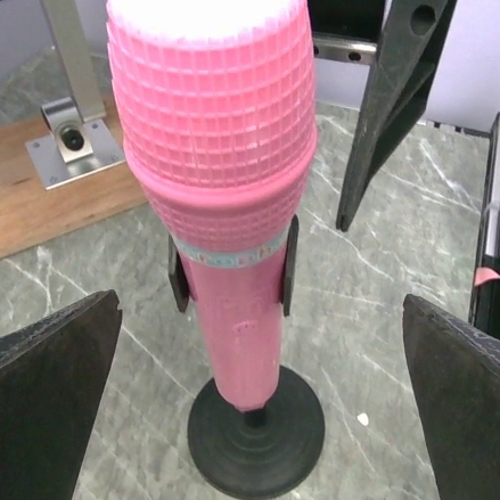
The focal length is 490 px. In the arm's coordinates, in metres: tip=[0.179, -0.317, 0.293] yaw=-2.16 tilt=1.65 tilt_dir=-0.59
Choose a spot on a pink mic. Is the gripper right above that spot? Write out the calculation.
Pink mic: at (211, 44)
Going straight down, the gripper lands at: (258, 304)
Offset right in the image ≈ -0.007 m
Offset up in the image ≈ -0.001 m
Image right, in the arm's axes = (cos(yaw), sin(yaw)) = (cos(-2.16), sin(-2.16)) = (-0.556, -0.831)
Image up, in the arm's axes = (-sin(yaw), cos(yaw)) = (0.831, -0.556)
Move = offset right × image right + offset up × image up = -0.007 × (-0.556, -0.831) + (-0.001) × (0.831, -0.556) = (0.003, 0.006) m
Goal = tip + move = (0.179, -0.317) + (0.003, 0.006) = (0.182, -0.311) m
Length of the move = √(0.003² + 0.006²) = 0.007 m
Lined up (within 0.02 m)? 0.007 < 0.02, so yes
